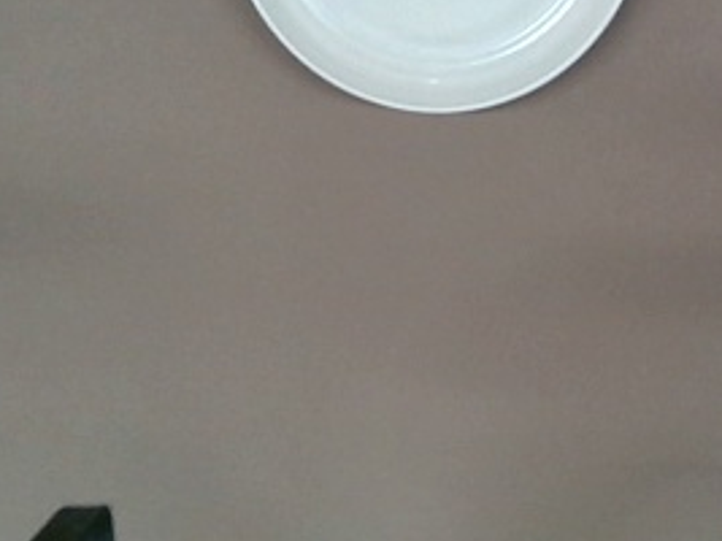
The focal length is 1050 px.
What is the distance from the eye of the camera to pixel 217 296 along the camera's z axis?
0.601m

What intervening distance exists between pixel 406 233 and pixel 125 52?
0.571 ft

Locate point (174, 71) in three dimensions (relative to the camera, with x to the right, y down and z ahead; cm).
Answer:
(-9.5, -10.4, 55.1)

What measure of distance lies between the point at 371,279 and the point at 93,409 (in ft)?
0.602

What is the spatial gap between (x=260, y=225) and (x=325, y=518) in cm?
19.0

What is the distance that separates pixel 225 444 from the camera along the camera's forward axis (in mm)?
640

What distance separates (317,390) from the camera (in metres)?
0.618

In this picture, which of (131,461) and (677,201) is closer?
(677,201)

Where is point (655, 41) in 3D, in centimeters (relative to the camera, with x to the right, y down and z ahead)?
(15.0, -11.6, 51.3)

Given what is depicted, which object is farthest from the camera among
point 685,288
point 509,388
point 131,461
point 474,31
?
point 131,461

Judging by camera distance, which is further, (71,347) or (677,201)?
(71,347)

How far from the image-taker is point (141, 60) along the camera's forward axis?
0.550 metres

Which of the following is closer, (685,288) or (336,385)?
(685,288)

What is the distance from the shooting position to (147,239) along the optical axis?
592mm

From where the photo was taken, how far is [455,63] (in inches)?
20.55

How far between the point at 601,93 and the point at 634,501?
0.253m

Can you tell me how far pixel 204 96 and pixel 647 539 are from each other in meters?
0.369

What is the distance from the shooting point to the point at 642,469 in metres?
0.616

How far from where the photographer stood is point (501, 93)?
514 millimetres

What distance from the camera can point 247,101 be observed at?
1.813 ft

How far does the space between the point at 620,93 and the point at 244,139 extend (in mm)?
199

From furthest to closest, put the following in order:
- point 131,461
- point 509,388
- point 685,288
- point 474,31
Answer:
point 131,461
point 509,388
point 685,288
point 474,31

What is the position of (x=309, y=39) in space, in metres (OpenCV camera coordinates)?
(-0.025, -0.115, 0.517)
